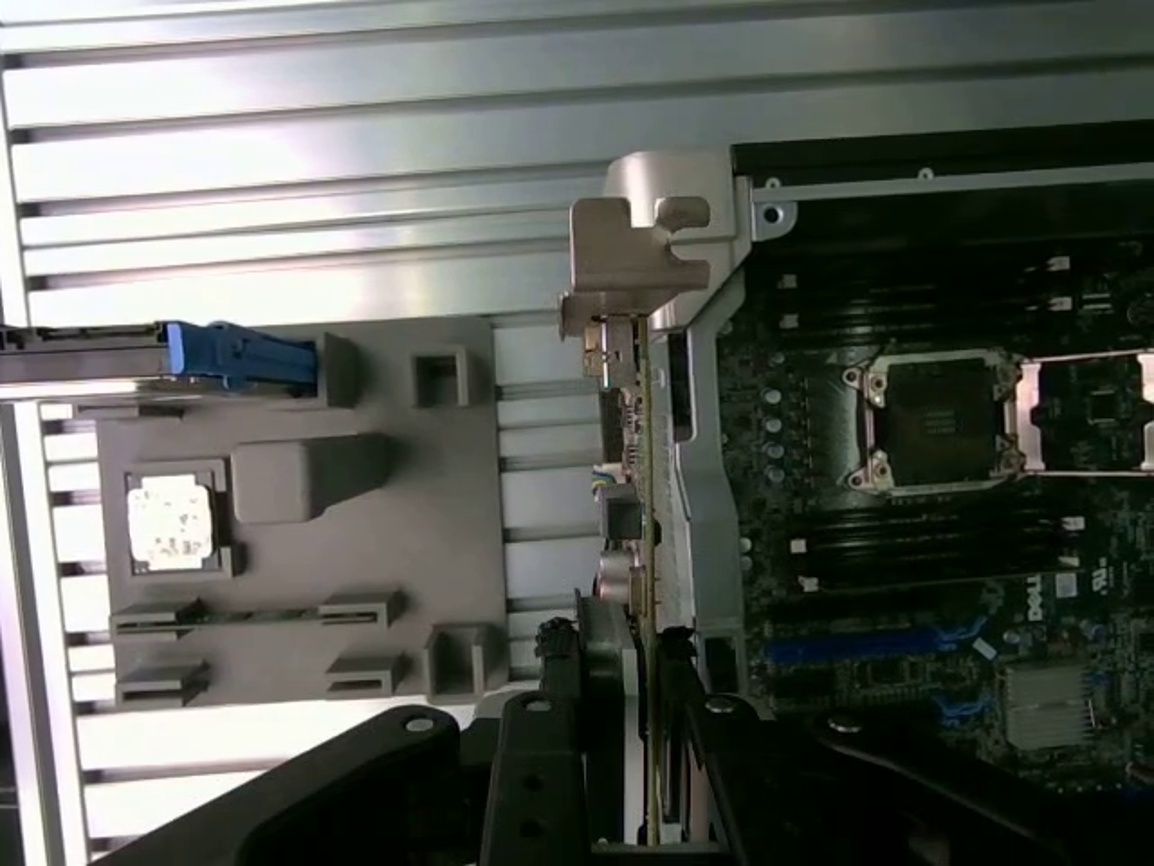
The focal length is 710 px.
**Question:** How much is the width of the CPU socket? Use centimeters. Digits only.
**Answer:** 8.2

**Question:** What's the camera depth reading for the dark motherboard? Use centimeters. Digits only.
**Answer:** 38.1

